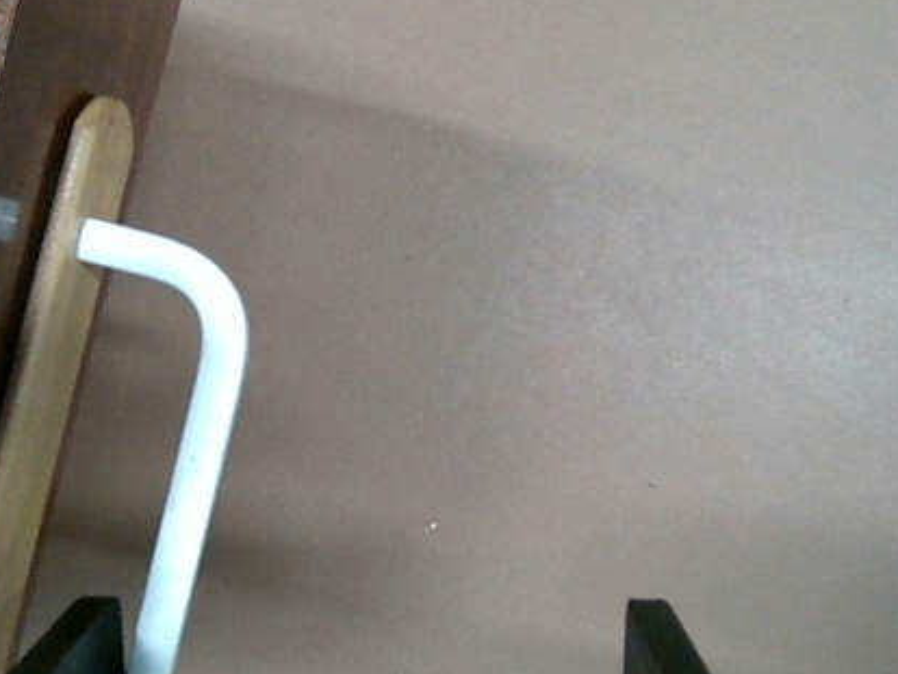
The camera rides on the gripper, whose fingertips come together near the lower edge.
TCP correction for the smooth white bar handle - 4.3 centimeters left, then 7.7 centimeters up
